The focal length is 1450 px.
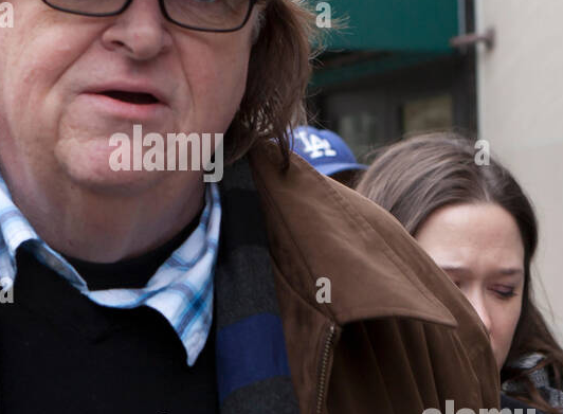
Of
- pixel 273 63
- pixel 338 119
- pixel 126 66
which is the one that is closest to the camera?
pixel 126 66

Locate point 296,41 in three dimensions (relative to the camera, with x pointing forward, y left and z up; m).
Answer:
(2.37, -0.02, 0.27)

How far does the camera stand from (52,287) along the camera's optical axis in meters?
2.02

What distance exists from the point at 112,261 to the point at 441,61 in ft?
27.3

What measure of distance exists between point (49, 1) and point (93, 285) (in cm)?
40

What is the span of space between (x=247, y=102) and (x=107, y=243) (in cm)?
42

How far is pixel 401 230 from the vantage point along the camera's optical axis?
2323mm

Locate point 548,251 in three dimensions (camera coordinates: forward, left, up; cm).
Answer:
(905, -163, -27)

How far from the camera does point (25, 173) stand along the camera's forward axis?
2.03 metres

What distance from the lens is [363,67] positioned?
10971mm

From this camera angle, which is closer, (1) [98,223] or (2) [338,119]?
(1) [98,223]

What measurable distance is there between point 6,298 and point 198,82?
401 mm

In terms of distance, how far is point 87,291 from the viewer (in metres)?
2.02

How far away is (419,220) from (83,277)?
1277 millimetres

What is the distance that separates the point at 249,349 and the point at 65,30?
51cm

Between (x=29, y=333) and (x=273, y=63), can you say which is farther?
(x=273, y=63)

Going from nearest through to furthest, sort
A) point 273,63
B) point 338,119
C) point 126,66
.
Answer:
point 126,66
point 273,63
point 338,119

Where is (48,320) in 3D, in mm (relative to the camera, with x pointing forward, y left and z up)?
(2004, 324, -158)

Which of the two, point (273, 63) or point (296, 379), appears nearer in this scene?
point (296, 379)

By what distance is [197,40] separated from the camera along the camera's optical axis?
2008 millimetres

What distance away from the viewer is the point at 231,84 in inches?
81.5

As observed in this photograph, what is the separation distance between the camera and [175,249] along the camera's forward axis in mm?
2120

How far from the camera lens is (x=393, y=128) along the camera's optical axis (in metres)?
11.0
